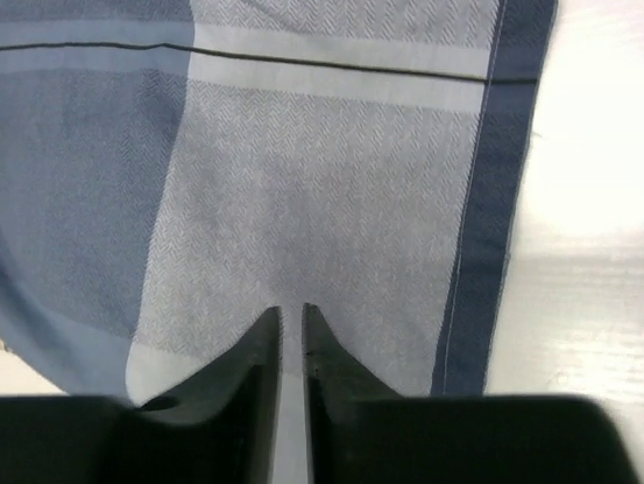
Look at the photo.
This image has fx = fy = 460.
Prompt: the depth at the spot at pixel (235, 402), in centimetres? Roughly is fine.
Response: Depth: 7cm.

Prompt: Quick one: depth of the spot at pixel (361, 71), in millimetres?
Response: Somewhere near 225mm.

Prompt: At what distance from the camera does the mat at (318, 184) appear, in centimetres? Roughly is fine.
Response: The depth is 24cm.

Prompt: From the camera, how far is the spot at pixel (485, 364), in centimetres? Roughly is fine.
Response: Somewhere near 22cm.

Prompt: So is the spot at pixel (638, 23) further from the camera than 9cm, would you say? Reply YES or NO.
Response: YES

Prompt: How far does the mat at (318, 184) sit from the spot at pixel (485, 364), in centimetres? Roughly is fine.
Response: That's roughly 12cm.

